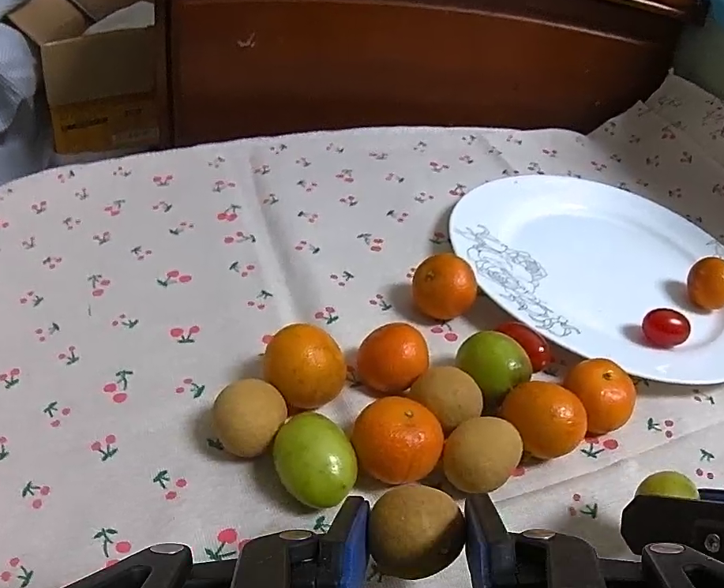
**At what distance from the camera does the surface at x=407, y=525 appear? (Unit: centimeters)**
12.9 centimeters

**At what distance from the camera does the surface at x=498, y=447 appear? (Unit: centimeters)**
19.8 centimeters

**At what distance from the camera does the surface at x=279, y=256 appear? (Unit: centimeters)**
31.3 centimeters

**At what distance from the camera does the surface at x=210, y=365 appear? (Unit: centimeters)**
24.6 centimeters

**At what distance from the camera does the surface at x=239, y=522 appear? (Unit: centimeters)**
18.7 centimeters

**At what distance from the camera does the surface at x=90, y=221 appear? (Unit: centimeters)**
33.3 centimeters

